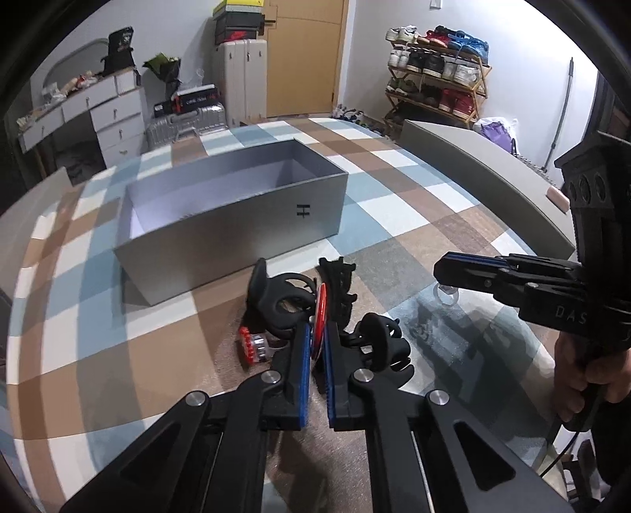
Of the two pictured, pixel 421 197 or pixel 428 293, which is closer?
pixel 428 293

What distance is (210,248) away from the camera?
0.158 m

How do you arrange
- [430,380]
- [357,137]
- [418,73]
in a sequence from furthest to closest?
[418,73] > [357,137] > [430,380]

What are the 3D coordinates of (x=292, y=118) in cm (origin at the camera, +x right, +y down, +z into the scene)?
(-21.9, -138.1, 190.4)

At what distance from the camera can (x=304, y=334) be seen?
10.6 cm

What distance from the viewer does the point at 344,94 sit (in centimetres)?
198.3

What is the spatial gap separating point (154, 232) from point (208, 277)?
0.201ft

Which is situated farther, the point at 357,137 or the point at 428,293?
the point at 357,137

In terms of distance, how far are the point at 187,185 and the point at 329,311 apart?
0.584ft

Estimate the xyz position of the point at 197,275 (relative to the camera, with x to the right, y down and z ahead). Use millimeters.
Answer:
(-89, 4, 168)

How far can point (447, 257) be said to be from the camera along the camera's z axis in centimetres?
14.2

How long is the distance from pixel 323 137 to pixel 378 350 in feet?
1.335

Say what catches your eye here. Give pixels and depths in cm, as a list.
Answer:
- open grey box (237, 221): 15.6 cm

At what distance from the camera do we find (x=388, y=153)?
385 mm

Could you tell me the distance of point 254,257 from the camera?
19.0 centimetres

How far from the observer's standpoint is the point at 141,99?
929 millimetres

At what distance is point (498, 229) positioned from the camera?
271 mm

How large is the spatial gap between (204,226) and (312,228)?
3.57 inches
